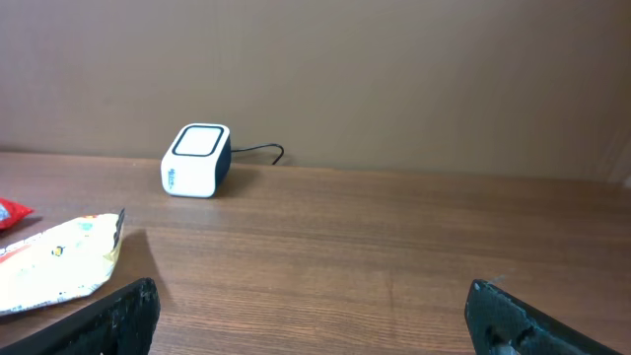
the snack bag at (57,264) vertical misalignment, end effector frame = Down by 136 millimetres.
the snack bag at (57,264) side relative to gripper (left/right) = Left.
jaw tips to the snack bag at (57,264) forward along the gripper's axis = 172 millimetres.
